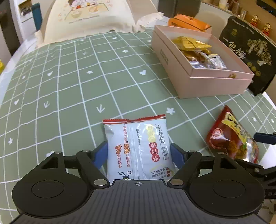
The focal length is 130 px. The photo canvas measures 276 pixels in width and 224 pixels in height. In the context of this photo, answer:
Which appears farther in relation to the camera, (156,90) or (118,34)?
(118,34)

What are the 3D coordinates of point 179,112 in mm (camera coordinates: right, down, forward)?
(67, -3, 202)

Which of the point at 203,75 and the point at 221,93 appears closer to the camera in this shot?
the point at 203,75

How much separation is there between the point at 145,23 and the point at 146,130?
0.48 metres

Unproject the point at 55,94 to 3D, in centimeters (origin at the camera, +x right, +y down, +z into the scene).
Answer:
(-15.9, -3.8, 21.0)

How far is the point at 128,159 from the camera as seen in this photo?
0.13 metres

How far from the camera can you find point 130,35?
0.36 m

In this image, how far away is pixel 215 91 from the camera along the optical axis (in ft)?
0.72

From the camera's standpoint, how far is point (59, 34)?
0.34m

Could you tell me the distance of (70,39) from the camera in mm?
356

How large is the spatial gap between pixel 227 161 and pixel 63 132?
7.98 inches

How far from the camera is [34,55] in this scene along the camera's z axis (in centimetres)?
30.6

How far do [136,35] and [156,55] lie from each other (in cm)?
13.9

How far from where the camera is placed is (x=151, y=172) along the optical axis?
130mm

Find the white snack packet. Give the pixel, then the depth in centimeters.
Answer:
(138, 148), 14.1 centimeters

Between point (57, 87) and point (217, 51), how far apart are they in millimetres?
432

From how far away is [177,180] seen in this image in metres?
0.06
